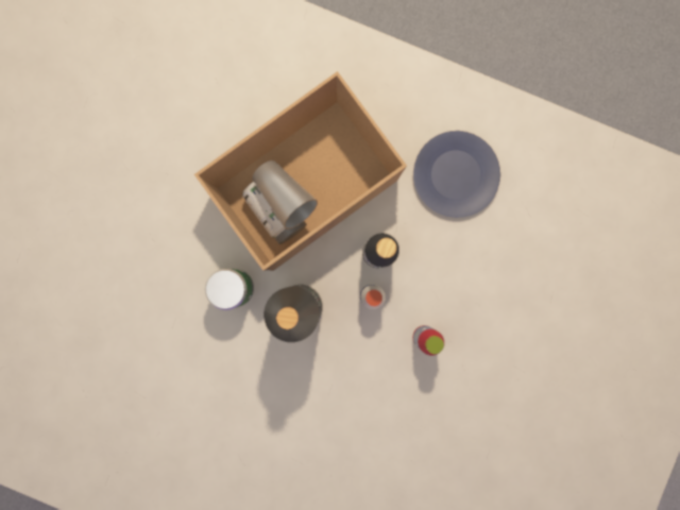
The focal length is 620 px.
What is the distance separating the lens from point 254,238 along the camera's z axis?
121.4 cm

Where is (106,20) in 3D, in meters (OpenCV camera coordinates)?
(-0.461, -0.463, 1.229)

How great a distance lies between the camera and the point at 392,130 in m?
1.223

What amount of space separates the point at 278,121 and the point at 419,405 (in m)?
0.598

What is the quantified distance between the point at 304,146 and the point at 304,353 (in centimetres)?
40.5

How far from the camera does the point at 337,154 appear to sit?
1219 mm

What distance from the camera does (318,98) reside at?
1108 mm

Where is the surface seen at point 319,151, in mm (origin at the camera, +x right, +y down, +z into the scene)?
(-41, -203, 1219)

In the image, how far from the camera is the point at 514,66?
215.8cm

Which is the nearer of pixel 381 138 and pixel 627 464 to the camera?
pixel 381 138

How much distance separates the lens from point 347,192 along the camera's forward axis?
1217mm

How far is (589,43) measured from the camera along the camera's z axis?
2161mm

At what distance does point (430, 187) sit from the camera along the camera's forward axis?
1212 mm

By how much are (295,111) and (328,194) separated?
0.636 feet

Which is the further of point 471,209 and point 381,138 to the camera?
point 471,209

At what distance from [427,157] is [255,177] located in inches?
13.45

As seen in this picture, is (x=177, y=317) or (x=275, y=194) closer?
(x=275, y=194)
